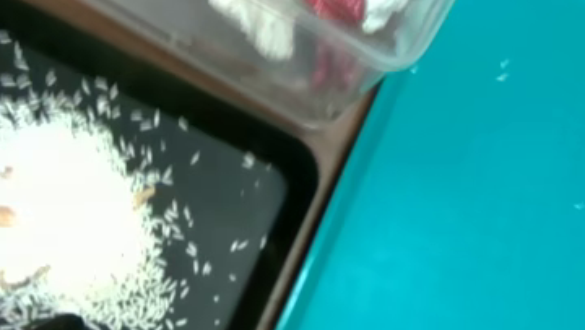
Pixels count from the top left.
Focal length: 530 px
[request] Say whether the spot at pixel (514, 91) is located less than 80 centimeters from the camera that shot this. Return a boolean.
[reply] True
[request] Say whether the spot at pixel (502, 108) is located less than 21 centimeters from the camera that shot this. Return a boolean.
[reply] False
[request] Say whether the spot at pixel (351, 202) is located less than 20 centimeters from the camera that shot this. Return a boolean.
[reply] False
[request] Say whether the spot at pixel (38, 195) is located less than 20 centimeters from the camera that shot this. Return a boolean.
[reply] False
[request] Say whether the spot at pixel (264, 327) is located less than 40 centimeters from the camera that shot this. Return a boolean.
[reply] True
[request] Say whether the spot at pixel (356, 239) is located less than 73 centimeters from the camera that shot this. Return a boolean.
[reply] True
